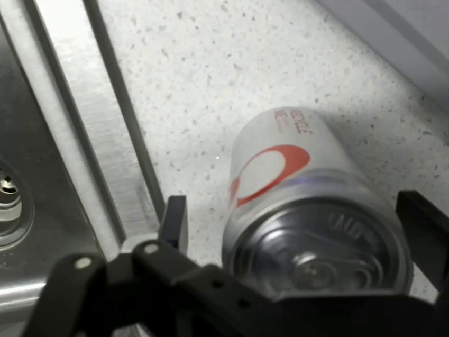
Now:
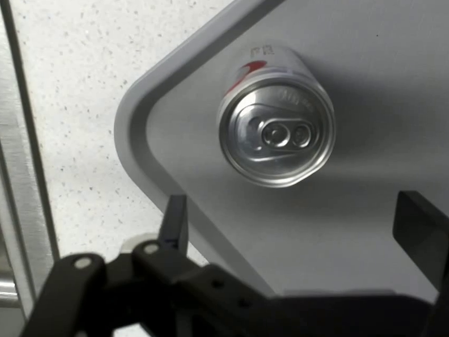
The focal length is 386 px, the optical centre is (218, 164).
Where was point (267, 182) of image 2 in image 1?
out of view
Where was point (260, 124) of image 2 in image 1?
moved
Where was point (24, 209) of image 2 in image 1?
[82, 87]
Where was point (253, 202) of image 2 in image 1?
out of view
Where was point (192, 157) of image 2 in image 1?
out of view
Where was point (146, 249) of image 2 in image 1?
on the gripper
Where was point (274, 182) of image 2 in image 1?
out of view
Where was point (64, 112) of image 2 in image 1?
out of view
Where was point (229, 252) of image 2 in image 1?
[444, 68]
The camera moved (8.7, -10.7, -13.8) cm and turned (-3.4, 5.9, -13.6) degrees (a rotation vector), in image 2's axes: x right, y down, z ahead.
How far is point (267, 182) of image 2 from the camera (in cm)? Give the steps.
Match in image 1: out of view, so can't triangulate
Depth ~ 18.5 cm
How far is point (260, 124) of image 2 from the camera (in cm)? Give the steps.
Match in image 1: it moved, so can't triangulate
Depth ~ 17.5 cm
